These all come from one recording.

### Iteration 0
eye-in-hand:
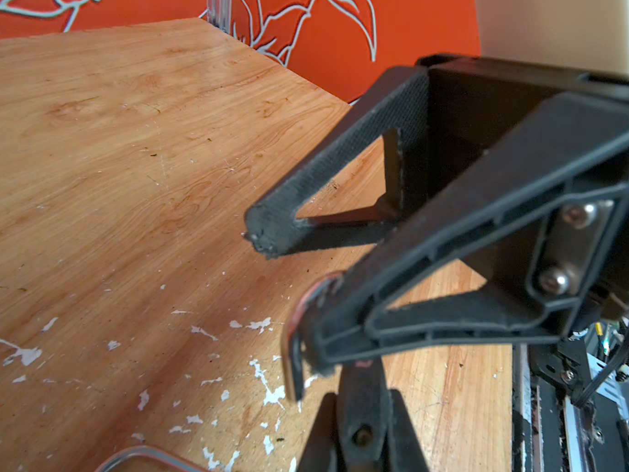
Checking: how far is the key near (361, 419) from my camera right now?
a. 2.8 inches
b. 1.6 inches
a
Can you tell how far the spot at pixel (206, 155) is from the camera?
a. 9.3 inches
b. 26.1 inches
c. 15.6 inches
c
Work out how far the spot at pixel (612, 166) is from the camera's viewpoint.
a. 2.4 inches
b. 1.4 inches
a
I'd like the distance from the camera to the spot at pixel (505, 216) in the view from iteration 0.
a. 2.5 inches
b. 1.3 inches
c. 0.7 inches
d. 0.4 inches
a
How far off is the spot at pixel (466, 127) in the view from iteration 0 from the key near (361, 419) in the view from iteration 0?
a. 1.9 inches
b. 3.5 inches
b

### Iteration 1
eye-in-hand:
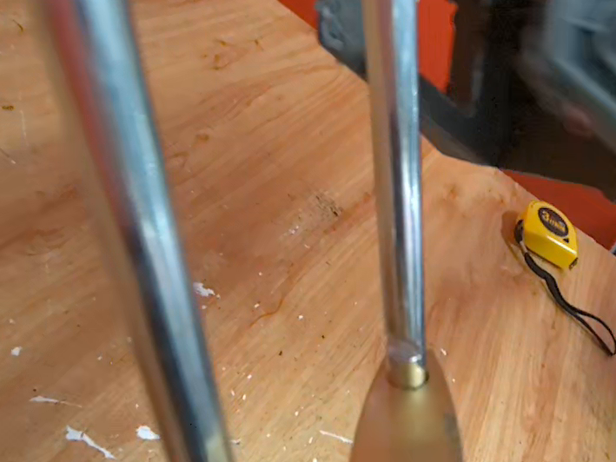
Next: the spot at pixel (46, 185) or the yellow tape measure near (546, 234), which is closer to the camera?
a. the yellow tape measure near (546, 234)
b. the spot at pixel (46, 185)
b
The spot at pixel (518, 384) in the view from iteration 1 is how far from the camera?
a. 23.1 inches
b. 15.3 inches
b
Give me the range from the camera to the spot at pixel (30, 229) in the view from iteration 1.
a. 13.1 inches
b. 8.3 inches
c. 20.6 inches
a
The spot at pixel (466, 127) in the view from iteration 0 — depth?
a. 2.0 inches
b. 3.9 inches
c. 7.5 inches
b
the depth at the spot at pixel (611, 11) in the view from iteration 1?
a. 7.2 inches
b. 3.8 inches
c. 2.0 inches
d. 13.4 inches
b
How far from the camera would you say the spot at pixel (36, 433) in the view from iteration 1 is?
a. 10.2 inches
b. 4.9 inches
a
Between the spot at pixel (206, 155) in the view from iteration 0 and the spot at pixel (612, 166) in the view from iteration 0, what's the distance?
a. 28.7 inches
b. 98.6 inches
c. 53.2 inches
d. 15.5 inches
d
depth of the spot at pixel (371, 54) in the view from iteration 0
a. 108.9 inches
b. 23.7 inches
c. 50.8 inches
b
